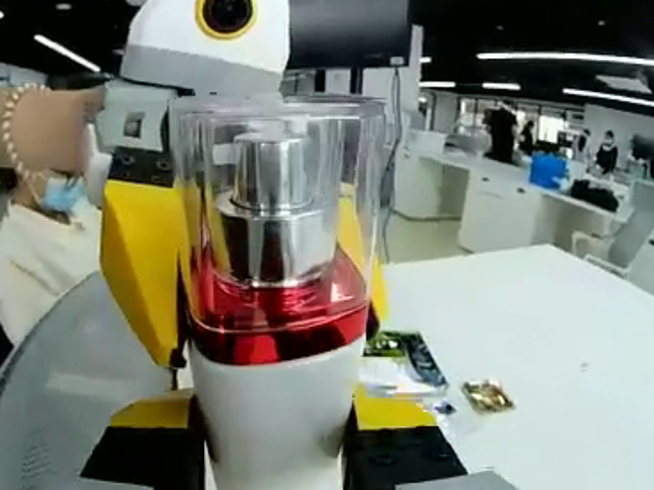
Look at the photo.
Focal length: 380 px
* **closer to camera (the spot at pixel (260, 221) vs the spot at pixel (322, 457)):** spot at pixel (260, 221)
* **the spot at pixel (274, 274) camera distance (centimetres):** 6.8
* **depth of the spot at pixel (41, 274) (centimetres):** 56.8
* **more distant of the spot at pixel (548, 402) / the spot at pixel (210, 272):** spot at pixel (548, 402)
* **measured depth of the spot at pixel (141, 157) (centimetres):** 10.3
